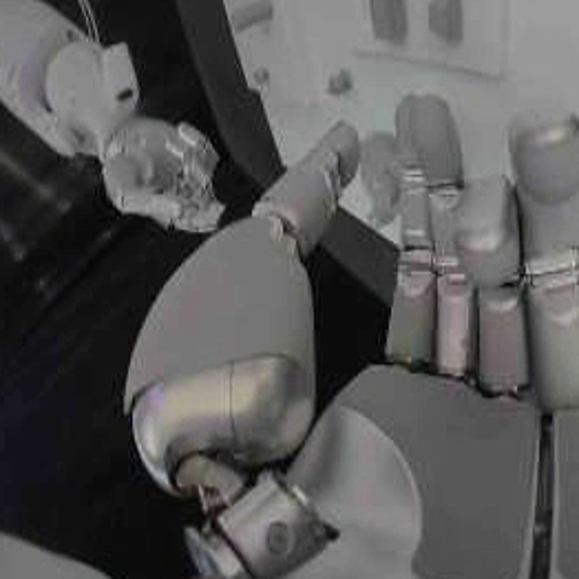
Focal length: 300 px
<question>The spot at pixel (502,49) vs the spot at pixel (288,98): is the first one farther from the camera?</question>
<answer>No.</answer>
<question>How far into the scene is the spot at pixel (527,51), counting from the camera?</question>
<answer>0.085 metres.</answer>
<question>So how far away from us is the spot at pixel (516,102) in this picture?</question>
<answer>0.104 metres.</answer>
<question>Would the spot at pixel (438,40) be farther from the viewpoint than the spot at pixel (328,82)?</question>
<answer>No.</answer>
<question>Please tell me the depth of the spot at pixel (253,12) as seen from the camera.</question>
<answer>0.211 metres.</answer>
